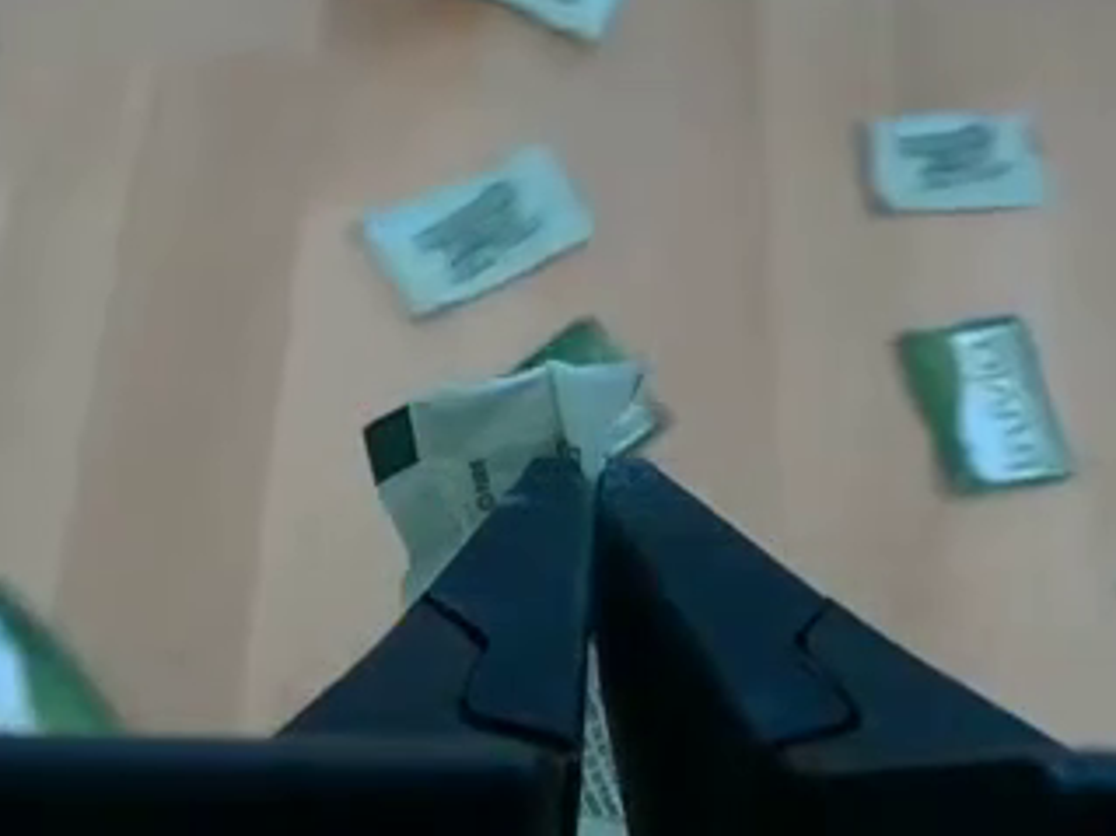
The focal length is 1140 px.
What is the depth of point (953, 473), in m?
0.322
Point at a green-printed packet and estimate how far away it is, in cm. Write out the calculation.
Position in the image: (974, 358)
Edge pixels: (958, 327), (1012, 489)
Span in the image = sqrt((1012 - 958)^2 + (489 - 327)^2) = 171 px
Actual span ≈ 4.9 cm
Depth = focal length * actual span / span in the image = 1140 * 4.9 / 171 = 32.7 cm
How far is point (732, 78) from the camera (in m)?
0.361
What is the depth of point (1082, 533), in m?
0.322
